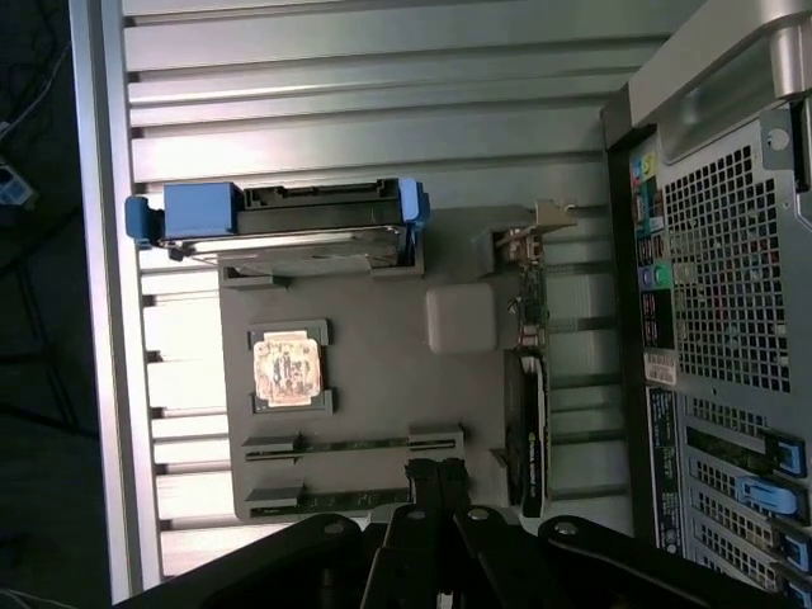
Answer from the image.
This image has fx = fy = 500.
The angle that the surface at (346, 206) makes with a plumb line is 85°.
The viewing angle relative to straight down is 1°.
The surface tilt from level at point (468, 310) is 1°.
